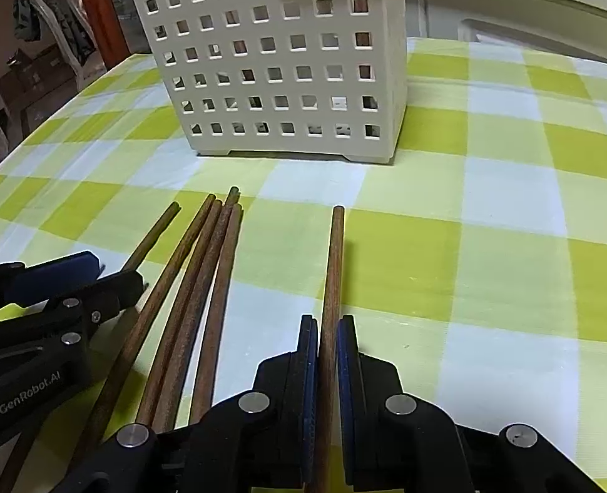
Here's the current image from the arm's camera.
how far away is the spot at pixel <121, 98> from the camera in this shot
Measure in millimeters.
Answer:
402
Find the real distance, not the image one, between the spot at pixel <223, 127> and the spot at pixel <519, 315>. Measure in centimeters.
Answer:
20
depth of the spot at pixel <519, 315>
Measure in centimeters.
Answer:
14
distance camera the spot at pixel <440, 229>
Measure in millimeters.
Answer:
179
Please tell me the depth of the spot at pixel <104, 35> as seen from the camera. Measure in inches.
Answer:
36
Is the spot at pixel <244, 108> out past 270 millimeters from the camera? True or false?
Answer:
False
